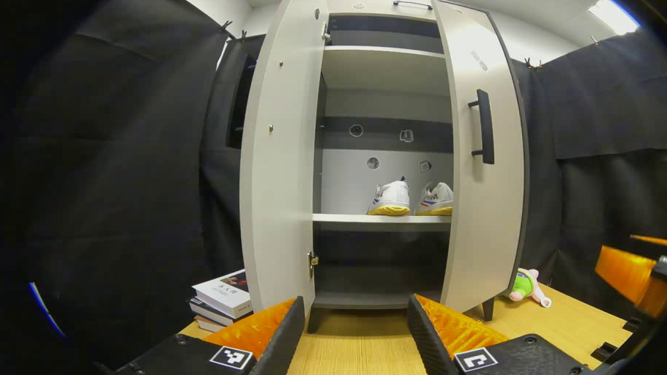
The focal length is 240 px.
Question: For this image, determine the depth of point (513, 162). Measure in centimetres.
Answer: Approximately 38.9 cm.

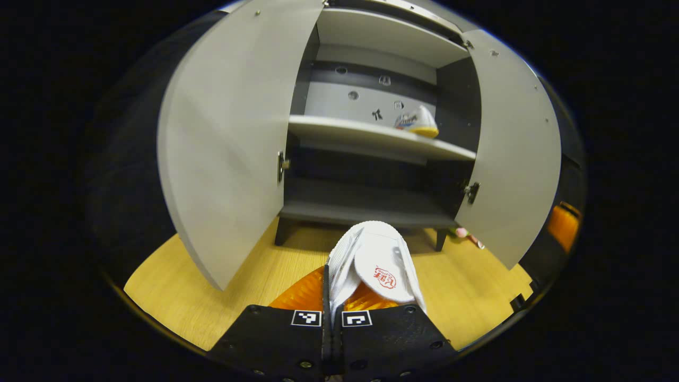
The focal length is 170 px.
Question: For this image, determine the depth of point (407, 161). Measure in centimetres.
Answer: Approximately 56.8 cm.

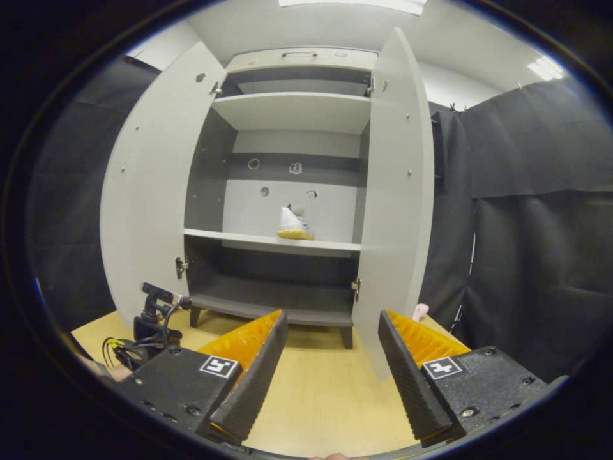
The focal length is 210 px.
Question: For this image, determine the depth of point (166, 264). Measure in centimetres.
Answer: Approximately 41.2 cm.

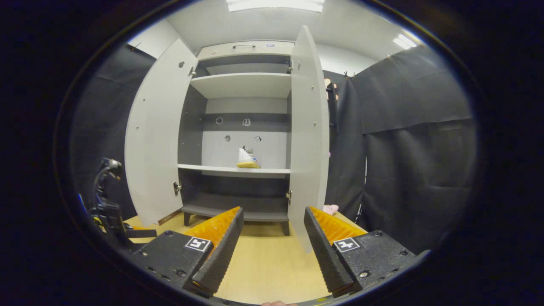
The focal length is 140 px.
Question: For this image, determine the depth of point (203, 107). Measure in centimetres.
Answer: Approximately 68.1 cm.

